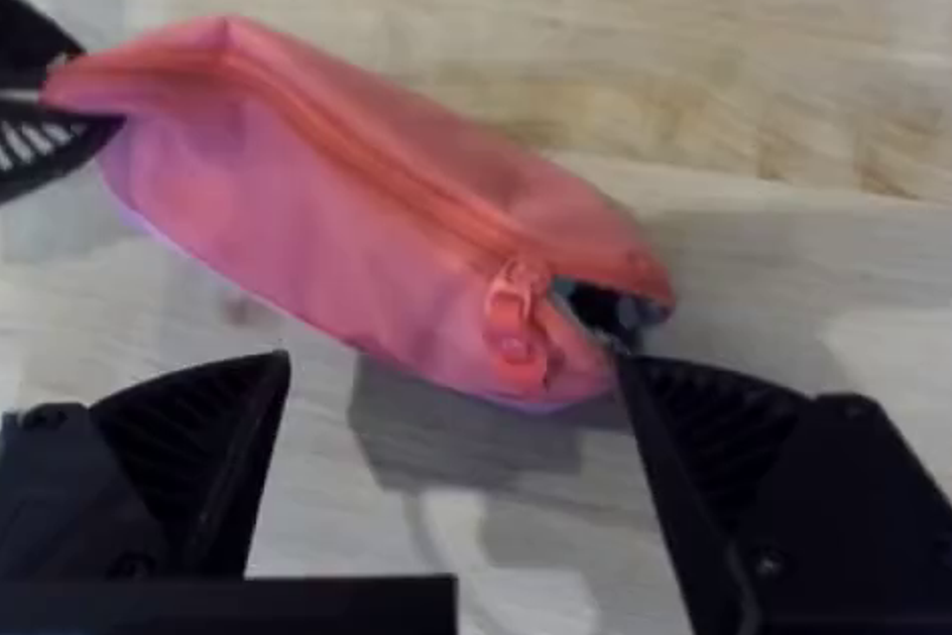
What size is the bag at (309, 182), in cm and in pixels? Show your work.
True size ≈ 17.0 cm
Opposite edges: (69, 62), (570, 313)
Size in the image = √((570 − 69)² + (313 − 62)²) = 560 px
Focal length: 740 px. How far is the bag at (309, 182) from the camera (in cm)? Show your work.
Distance = focal length × true size / size in the image = 740 × 17.0 / 560 = 22.5 cm
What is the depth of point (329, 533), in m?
0.305
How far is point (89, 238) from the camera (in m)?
0.328
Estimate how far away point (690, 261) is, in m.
0.274
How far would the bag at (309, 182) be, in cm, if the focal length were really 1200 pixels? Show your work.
Distance = focal length × true size / size in the image = 1200 × 17.0 / 560 = 36.4 cm
